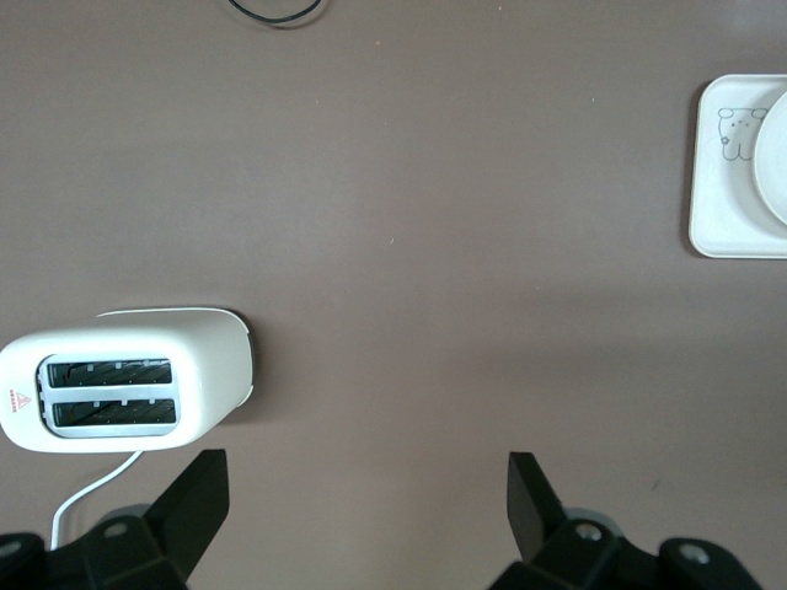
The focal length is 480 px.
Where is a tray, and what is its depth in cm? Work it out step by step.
Pixel: (719, 197)
Edge pixels: (737, 75), (737, 257)
Span in pixels = 257 - 75 = 182 px
True span ≈ 22.4 cm
Depth = focal length × true span / span in pixels = 480 × 22.4 / 182 = 59.1 cm
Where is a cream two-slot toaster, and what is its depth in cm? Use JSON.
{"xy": [123, 393], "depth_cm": 50.1}
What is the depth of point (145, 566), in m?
0.09
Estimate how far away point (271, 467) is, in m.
0.65
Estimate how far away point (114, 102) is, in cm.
60.5
